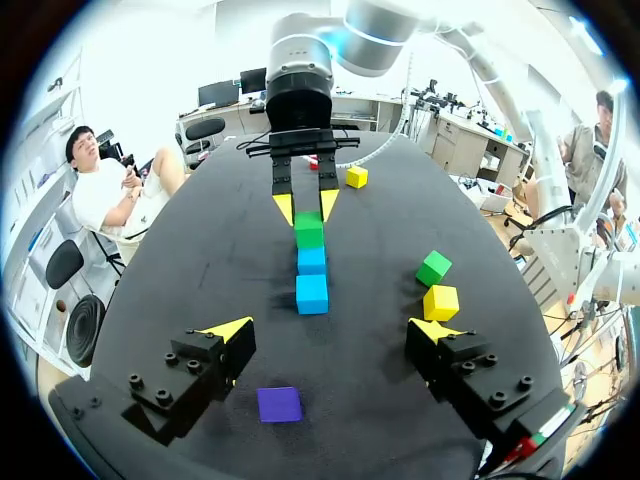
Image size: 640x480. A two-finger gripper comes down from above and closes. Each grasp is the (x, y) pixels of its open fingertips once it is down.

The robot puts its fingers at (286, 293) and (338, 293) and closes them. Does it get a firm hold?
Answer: Yes

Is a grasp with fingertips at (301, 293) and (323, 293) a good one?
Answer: No

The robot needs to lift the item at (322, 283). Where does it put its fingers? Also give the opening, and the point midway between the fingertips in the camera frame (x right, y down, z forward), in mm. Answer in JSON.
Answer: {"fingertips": [[288, 300], [336, 298]], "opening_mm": 52, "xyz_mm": [-19, 59, 221]}

